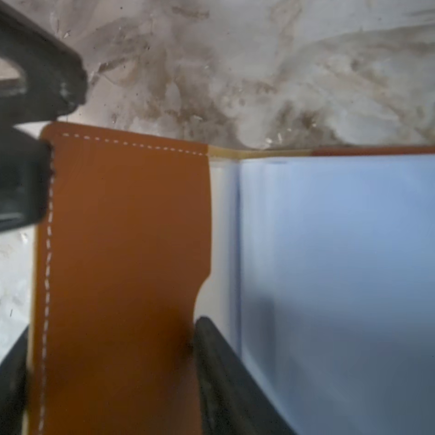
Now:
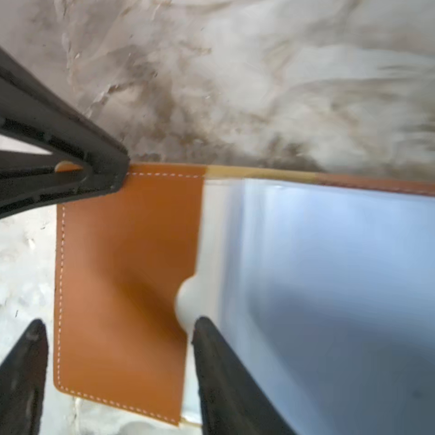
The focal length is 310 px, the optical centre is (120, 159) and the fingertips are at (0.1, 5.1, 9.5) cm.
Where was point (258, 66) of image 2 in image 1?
[263, 27]
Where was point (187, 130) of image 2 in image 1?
[183, 106]
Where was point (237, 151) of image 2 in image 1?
[242, 126]
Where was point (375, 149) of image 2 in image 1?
[409, 112]
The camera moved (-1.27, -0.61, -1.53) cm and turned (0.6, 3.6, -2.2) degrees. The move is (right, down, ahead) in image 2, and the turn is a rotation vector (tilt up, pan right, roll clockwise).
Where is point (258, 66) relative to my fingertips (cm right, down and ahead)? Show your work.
Same point in image 1: (263, 27)
Lens distortion: small
Corrected for the turn = (263, 27) rotated by (-0.6, -3.6, 2.2) degrees = (244, 39)
Disparity in y = 39 − 66 = -27 px
Pixels from centre = 39 − 159 = -120 px
Depth = (focal length × move down − pixels from centre × move ahead) / disparity = (310 × (-0.61) − (-120) × (-1.53)) / (-27) = (-189.1 − 183.6) / (-27) = -372.7 / (-27) = 13.8 cm
Right of the camera ≈ 6.1 cm
Down from the camera ≈ -3.9 cm
From the fingertips = (right, down, depth) − fingertips = (6.1, -3.9, 13.8) − (0.1, 5.1, 9.5) = (6.0, -9.0, 4.3) cm
Between the fingers? no
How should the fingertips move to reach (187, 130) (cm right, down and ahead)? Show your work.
Same point in image 1: (183, 106)
Lens distortion: small
Corrected for the turn = (183, 106) rotated by (-0.6, -3.6, 2.2) degrees = (165, 112)
Disparity in x = 165 − 187 = -22 px
Pixels from centre = 165 − 120 = 45 px
Depth = (focal length × move right − pixels from centre × move ahead) / disparity = (310 × (-1.27) − 45 × (-1.53)) / (-22) = (-393.7 − (-68.85)) / (-22) = -324.85 / (-22) = 14.8 cm
Right of the camera = (x − centre x) × depth / focal length = (187 − 120) × 14.8 / 310 = 3.2 cm
Down from the camera = (y − centre y) × depth / focal length = (130 − 159) × 14.8 / 310 = -1.4 cm
From the fingertips = (right, down, depth) − fingertips = (3.2, -1.4, 14.8) − (0.1, 5.1, 9.5) = (3.1, -6.5, 5.3) cm
Between the fingers? no
